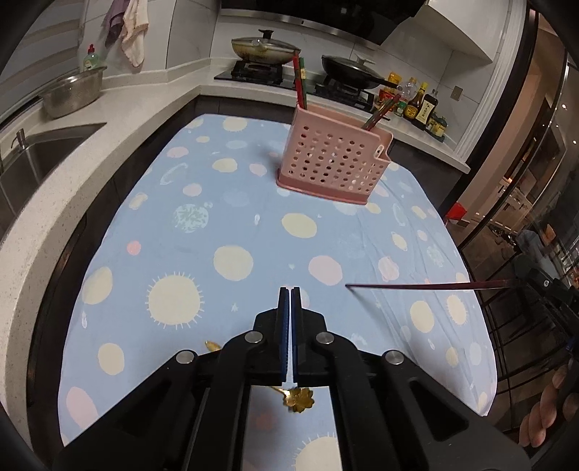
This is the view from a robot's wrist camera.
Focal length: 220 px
Prompt: Check if the surface at column 251, row 376 is closer to camera than the surface at column 324, row 238.
[1] No
[2] Yes
Response: 2

Prompt: How far are the surface at column 198, row 245 and the surface at column 390, row 207 from each other?
[1] 38.5 centimeters
[2] 269.0 centimeters
[3] 73.6 centimeters
[4] 140.7 centimeters
Response: 1

Prompt: Camera distance of the surface at column 313, row 160?
[1] 109.1 centimeters
[2] 35.0 centimeters
[3] 61.8 centimeters
Response: 2

